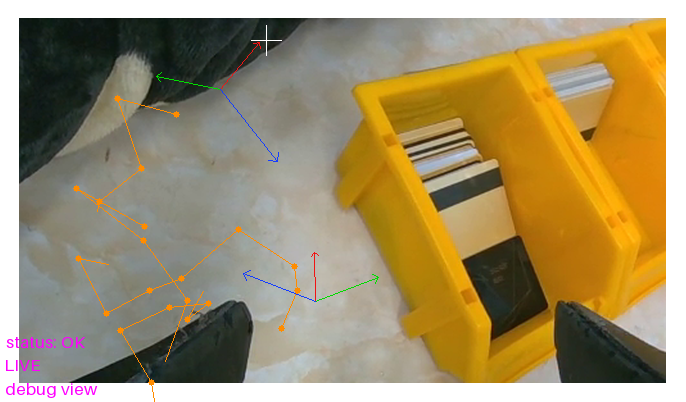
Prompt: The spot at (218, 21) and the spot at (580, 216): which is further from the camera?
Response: the spot at (580, 216)

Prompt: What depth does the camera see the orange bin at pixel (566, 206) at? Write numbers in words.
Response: thirty-three centimetres

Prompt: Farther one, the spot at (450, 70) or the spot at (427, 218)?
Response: the spot at (450, 70)

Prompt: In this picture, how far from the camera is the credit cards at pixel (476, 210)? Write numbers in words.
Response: thirty-five centimetres

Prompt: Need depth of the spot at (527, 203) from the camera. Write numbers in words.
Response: thirty-five centimetres

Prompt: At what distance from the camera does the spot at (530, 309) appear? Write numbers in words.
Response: thirty-five centimetres

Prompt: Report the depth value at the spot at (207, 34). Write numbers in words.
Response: twenty-five centimetres

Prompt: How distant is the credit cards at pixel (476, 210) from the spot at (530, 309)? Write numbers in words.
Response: eight centimetres

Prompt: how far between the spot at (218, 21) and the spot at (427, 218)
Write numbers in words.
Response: thirteen centimetres

